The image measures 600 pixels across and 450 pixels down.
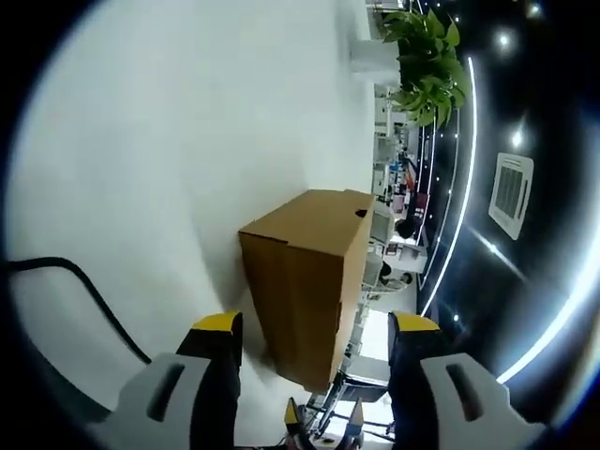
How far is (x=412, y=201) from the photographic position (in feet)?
10.313

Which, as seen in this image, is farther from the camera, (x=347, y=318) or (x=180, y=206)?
(x=347, y=318)

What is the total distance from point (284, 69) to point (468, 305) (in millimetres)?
4344

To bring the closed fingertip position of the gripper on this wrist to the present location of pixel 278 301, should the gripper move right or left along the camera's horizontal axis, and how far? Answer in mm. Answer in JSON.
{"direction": "left", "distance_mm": 27}

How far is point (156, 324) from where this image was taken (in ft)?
0.280

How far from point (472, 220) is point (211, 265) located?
4.351 m

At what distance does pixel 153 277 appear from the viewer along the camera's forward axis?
0.086 meters

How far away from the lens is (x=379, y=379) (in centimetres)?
354.6

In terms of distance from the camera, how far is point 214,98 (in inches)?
4.04

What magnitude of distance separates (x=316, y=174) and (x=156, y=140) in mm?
237

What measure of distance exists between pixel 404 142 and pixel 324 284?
705.4 centimetres

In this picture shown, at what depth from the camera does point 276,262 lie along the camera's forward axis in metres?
0.149

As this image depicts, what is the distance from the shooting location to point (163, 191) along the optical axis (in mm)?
88

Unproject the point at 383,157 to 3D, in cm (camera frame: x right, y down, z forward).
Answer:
(113.3, -109.7, 282.7)

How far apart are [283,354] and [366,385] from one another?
848mm

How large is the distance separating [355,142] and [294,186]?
0.376 m

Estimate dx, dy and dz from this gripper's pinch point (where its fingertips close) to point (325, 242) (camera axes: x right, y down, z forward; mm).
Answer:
(12, -41, 12)

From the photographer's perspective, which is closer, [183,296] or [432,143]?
[183,296]

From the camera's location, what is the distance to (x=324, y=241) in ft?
0.450

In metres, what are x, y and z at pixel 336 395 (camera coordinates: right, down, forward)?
(0.116, 0.792, 0.683)

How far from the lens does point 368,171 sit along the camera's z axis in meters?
0.855

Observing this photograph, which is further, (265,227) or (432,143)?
(432,143)

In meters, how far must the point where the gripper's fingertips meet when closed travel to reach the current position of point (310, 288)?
0.019

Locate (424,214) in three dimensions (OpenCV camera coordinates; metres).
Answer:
(2.034, -0.247, 3.165)

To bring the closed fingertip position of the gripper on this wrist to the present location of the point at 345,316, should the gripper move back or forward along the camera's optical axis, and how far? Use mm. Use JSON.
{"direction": "forward", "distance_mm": 55}

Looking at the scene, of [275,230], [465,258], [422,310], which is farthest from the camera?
[422,310]

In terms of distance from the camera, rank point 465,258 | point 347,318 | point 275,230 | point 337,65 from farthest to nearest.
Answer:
point 465,258 → point 337,65 → point 347,318 → point 275,230
